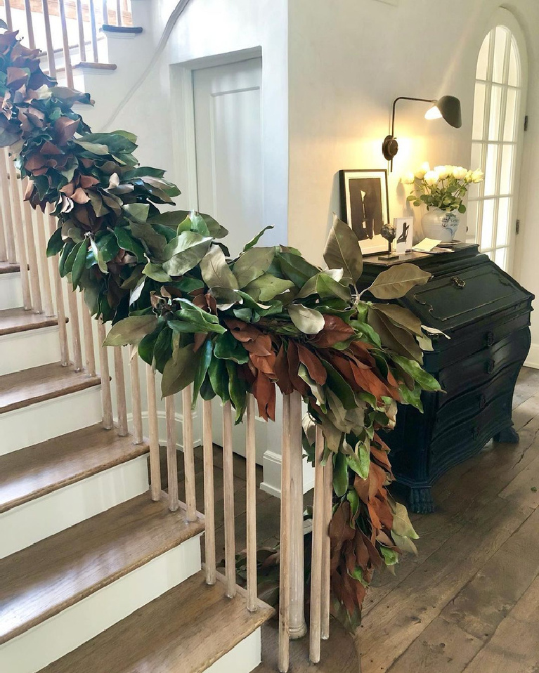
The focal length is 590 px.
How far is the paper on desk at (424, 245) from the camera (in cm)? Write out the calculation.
Endpoints: (412, 248), (440, 240)
True size ≈ 14.5 cm
Size in the image = √((440 - 412)² + (248 - 240)²) = 29 px
Distance from the camera = focal length × true size / size in the image = 590 × 14.5 / 29 = 295.0 cm
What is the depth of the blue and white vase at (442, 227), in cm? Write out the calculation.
Endpoints: (421, 225), (459, 225)
True size ≈ 19.8 cm
Size in the image = 459 - 421 = 38 px
Distance from the camera = focal length × true size / size in the image = 590 × 19.8 / 38 = 307.4 cm
